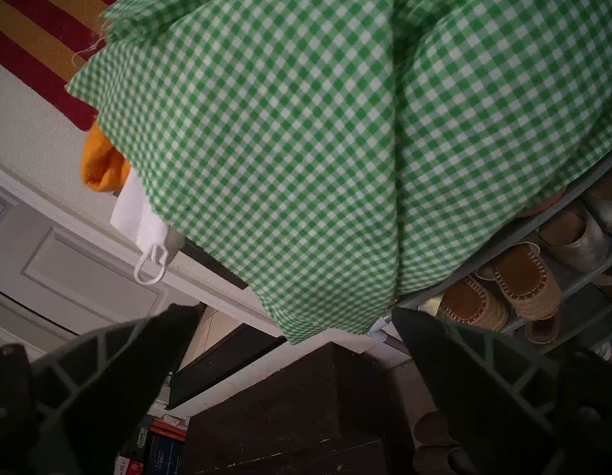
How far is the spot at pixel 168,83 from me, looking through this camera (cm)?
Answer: 12.4cm from the camera.
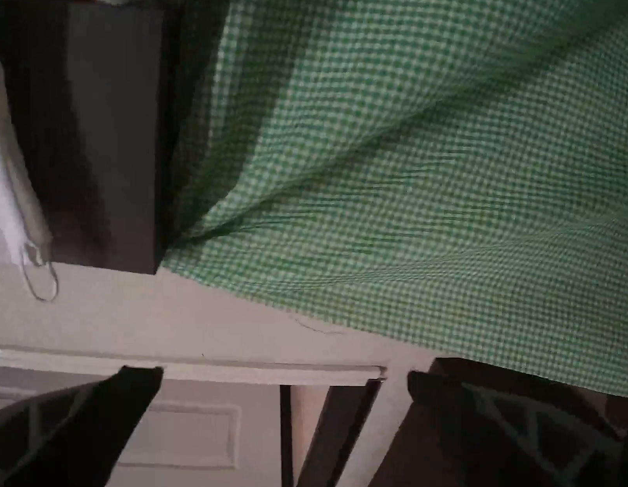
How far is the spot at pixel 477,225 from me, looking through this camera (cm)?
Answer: 27.8cm from the camera.
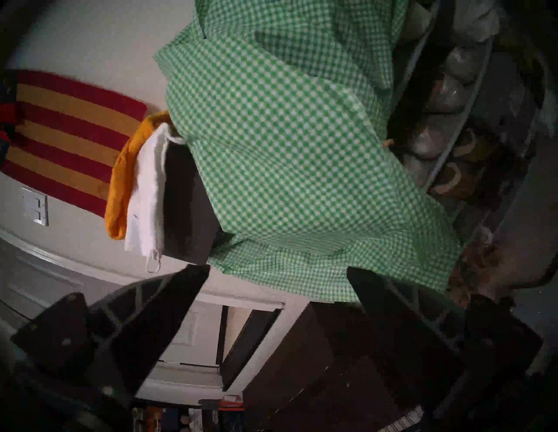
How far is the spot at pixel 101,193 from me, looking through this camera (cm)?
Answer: 53.6cm from the camera.
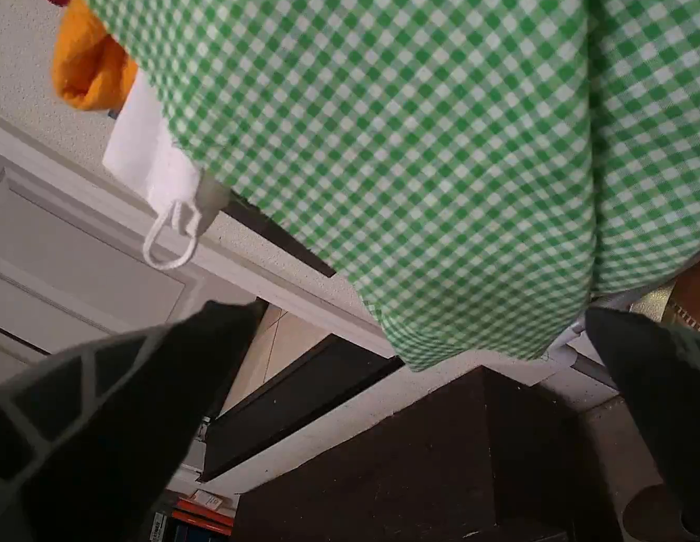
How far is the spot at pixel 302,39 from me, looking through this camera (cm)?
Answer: 12.6cm from the camera.
